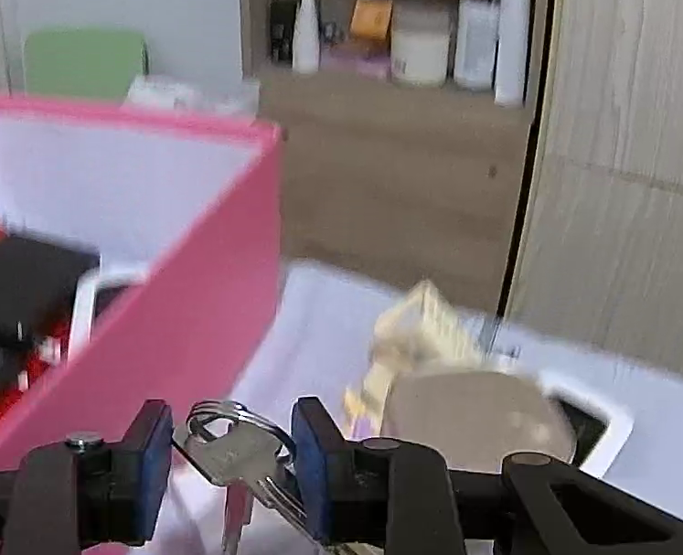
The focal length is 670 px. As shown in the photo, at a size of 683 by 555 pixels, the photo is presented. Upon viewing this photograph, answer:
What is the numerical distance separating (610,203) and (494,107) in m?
0.231

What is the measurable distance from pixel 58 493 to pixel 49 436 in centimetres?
10.6

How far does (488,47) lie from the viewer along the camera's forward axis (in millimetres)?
1023

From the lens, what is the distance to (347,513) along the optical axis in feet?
0.308

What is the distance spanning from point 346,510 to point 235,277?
213 millimetres

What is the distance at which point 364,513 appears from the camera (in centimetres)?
9.4

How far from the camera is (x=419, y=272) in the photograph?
3.907 ft

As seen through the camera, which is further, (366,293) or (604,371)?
(366,293)

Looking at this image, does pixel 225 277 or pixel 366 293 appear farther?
pixel 366 293

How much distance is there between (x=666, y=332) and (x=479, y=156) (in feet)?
1.413

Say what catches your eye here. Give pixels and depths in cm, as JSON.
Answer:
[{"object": "pink box", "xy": [160, 335], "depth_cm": 23.3}]

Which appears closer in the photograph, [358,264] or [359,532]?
[359,532]

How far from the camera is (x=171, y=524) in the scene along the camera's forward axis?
0.260m

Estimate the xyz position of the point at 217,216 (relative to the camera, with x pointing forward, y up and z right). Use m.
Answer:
(0.263, 0.024, -0.048)

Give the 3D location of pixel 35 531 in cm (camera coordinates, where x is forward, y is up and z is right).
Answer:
(6.7, -2.9, -3.3)

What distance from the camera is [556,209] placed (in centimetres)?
101.6

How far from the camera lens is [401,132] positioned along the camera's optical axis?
41.91 inches

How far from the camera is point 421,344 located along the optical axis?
305 millimetres
